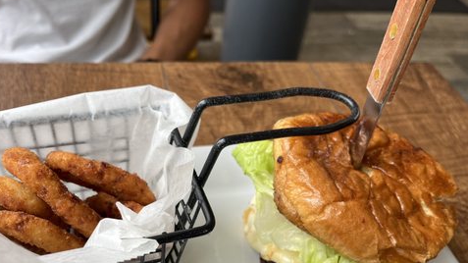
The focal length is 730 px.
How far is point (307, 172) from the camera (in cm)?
39.6
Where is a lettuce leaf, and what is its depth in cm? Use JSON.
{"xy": [291, 236], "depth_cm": 42.8}
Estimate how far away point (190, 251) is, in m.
0.439
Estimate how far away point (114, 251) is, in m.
0.341
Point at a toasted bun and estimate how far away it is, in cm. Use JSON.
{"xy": [366, 195], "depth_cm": 39.9}
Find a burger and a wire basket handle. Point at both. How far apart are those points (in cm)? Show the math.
Burger: pixel (349, 221), depth ≈ 38.6 cm
Wire basket handle: pixel (264, 132), depth ≈ 36.3 cm
Offset across the image ≈ 6.4 cm
Depth offset = 38.6 − 36.3 = 2.3 cm
Total distance = √(offset across the image² + depth offset²) = √(6.4² + 2.3²) = 6.8 cm
